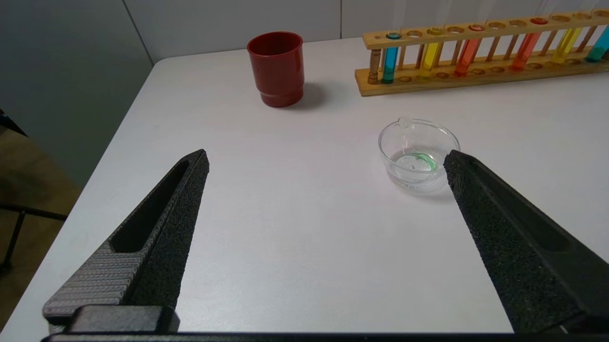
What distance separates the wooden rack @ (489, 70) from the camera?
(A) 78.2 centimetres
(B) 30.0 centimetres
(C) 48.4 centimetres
(C) 48.4 centimetres
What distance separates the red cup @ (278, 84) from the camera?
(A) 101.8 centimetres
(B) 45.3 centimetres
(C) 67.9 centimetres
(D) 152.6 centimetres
(B) 45.3 centimetres
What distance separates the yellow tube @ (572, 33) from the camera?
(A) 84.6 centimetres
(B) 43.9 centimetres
(B) 43.9 centimetres
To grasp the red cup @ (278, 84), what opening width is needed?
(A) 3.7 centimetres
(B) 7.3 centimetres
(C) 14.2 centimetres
(B) 7.3 centimetres
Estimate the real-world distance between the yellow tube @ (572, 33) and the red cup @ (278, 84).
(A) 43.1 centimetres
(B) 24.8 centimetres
(A) 43.1 centimetres
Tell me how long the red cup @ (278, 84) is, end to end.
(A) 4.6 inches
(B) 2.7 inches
(A) 4.6 inches
